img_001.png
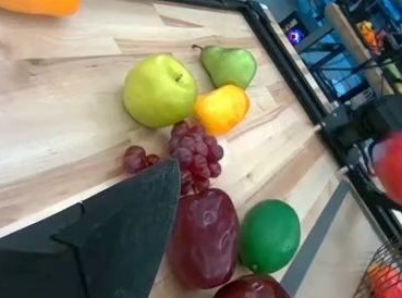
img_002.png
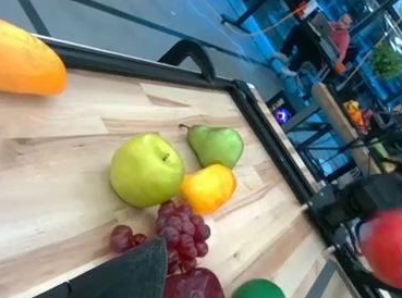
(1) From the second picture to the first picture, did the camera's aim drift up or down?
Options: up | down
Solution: down
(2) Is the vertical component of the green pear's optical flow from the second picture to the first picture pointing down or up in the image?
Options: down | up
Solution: up
